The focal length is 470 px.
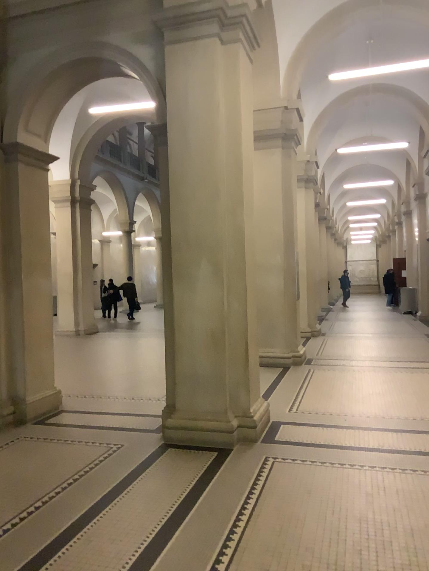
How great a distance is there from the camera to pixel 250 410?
188 inches

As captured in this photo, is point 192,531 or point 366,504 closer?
point 192,531

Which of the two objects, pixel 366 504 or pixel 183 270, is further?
pixel 183 270

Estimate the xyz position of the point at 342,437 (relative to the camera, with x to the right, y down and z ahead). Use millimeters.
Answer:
(1222, 1507, 4504)

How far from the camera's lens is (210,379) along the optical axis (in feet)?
15.1

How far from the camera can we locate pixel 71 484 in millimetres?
3725

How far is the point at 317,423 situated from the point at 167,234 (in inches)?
96.8

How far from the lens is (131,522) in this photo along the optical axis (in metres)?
3.10

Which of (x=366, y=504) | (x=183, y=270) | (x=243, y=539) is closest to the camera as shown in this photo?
(x=243, y=539)

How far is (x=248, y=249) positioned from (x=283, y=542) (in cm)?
276

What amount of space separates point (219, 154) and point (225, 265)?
43.9 inches

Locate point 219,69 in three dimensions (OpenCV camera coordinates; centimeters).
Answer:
(5, -211, 475)

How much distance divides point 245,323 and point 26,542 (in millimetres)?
2642

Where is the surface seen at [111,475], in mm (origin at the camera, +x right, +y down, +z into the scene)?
(-832, 1604, 3865)

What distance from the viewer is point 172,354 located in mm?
4695

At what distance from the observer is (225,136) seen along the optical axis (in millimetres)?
4715

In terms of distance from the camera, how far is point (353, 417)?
4.91 metres

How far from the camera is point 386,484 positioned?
358cm

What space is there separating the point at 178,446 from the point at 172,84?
139 inches

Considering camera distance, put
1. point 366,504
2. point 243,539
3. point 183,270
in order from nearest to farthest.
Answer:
point 243,539, point 366,504, point 183,270

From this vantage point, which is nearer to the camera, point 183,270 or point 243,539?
point 243,539

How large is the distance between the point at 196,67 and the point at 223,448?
3.69 m

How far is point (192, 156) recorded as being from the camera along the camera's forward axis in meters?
4.63
